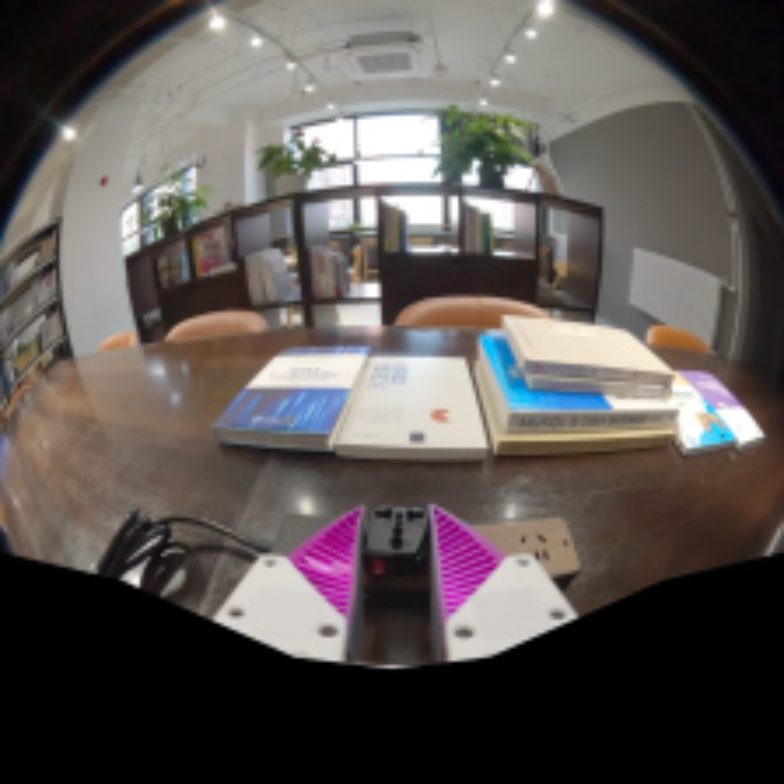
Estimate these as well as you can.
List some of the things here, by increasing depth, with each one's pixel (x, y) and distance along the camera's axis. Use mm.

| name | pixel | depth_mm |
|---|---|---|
| beige book | [544, 442] | 289 |
| blue book | [523, 407] | 289 |
| white book | [540, 344] | 335 |
| white book | [400, 407] | 362 |
| blue book | [299, 397] | 369 |
| brown leather chair | [456, 313] | 712 |
| brown leather chair | [215, 323] | 784 |
| dark wooden bookshelf | [299, 218] | 1310 |
| green potted plant | [180, 208] | 1329 |
| green potted plant | [292, 162] | 1354 |

